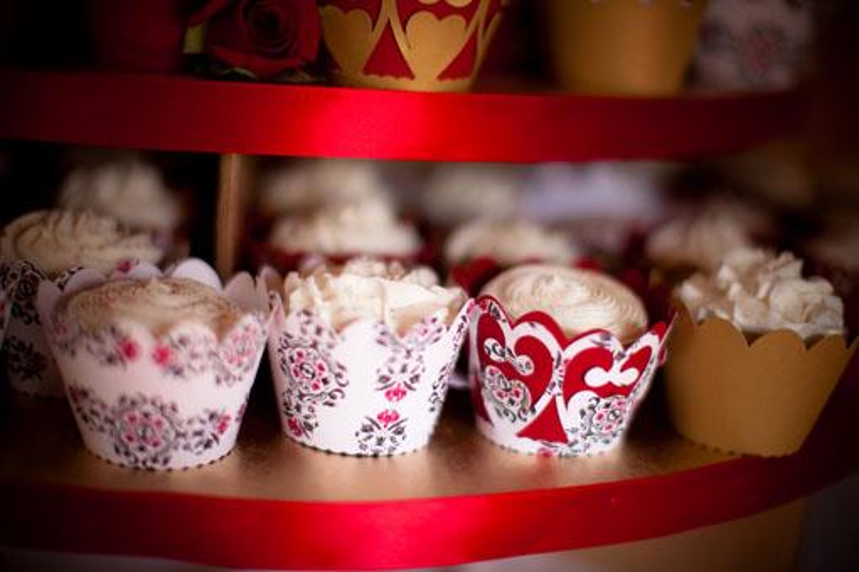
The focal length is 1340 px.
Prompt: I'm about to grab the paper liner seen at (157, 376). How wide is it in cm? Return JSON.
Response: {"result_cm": 7.0}

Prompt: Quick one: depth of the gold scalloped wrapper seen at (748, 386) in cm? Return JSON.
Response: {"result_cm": 51.7}

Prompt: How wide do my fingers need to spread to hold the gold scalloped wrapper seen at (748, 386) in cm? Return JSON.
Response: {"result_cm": 6.5}

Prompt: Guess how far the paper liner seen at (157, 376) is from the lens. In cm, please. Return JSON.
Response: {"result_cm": 46.3}

